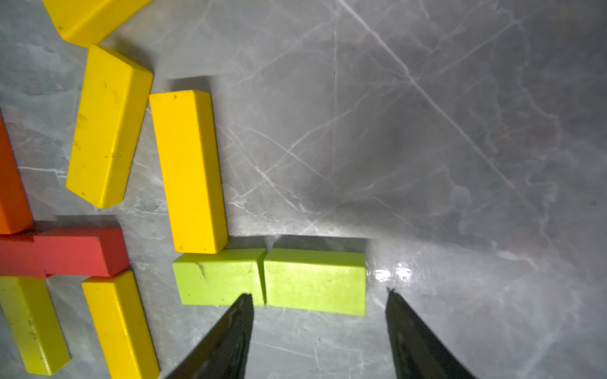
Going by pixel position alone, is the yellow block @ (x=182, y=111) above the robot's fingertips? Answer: Yep
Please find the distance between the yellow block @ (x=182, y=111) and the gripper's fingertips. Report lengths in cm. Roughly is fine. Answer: 12 centimetres
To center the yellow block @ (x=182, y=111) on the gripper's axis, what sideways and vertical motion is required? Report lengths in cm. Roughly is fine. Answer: 7 centimetres to the left; 7 centimetres up
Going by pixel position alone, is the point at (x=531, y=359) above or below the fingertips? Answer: Below
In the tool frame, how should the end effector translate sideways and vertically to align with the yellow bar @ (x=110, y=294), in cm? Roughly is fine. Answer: 15 centimetres to the left; 5 centimetres down
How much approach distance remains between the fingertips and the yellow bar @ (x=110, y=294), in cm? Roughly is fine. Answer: 4 centimetres
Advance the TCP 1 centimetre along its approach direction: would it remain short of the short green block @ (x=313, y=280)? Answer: Yep
